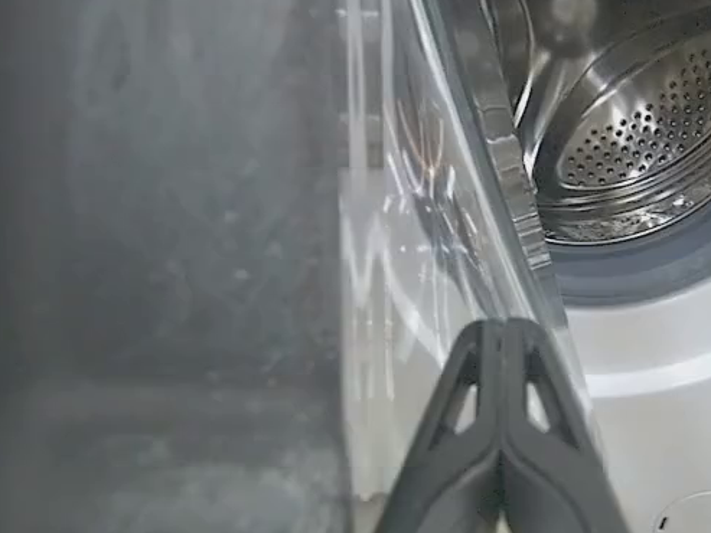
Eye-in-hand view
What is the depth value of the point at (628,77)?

About 804 millimetres.

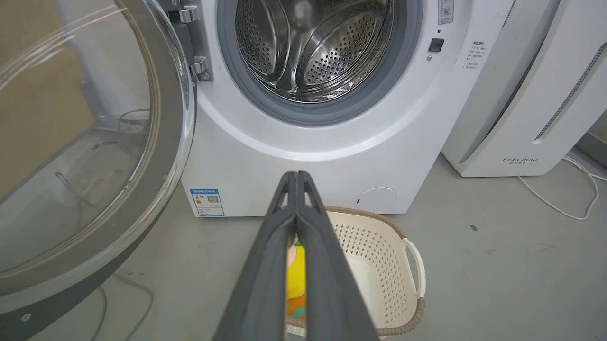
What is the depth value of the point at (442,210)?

About 737 millimetres.

